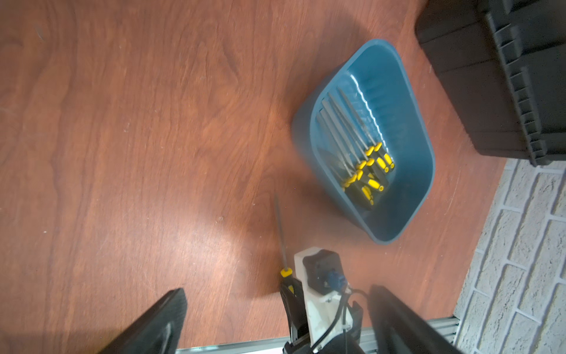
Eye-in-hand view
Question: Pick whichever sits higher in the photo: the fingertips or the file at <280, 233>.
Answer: the file at <280, 233>

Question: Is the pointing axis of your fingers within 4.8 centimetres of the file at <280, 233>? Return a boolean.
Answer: false

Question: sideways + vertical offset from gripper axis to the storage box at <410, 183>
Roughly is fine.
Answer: right by 9 inches, down by 3 inches

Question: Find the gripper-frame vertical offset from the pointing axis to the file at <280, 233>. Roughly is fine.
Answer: down by 4 inches

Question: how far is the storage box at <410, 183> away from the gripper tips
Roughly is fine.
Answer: 13 inches

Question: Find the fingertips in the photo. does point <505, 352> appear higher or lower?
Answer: lower

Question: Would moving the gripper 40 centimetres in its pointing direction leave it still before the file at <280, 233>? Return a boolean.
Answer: false

